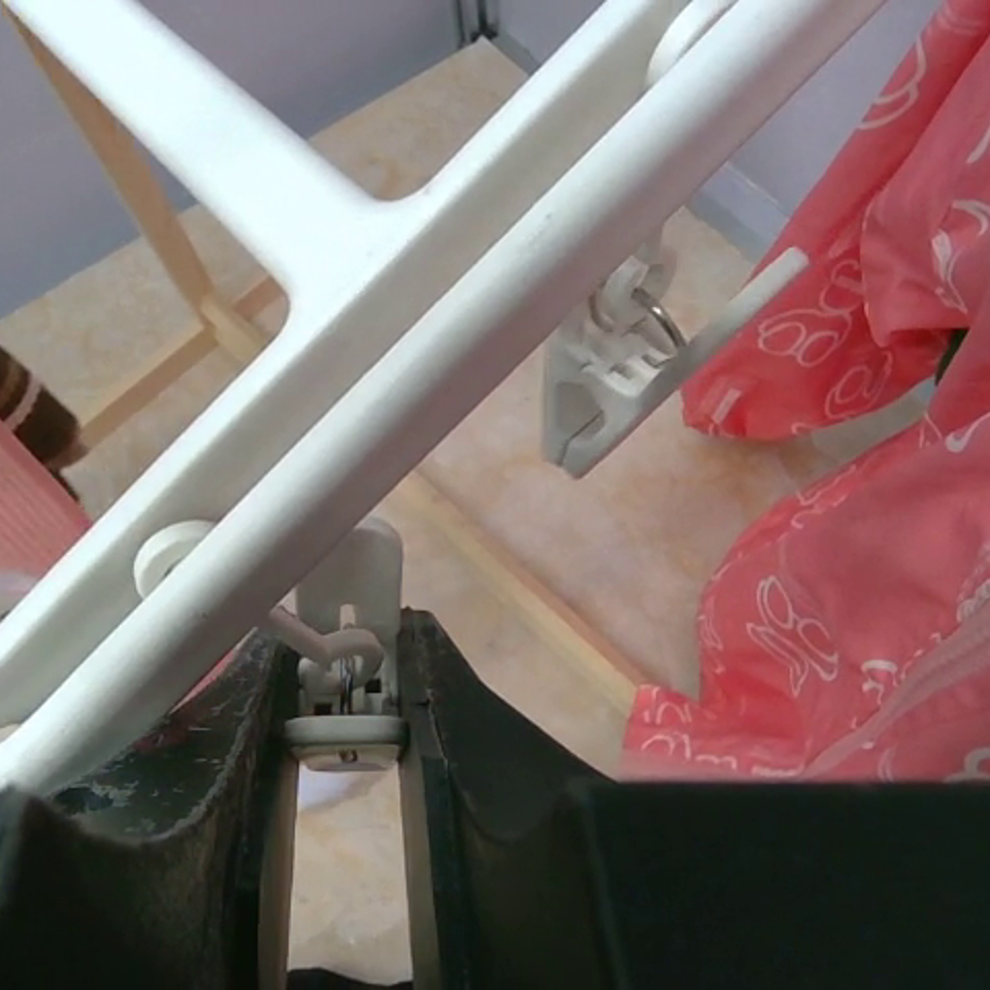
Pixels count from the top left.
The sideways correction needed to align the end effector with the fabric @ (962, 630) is 12.1cm to the right.
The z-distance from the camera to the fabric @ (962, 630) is 17.8cm.
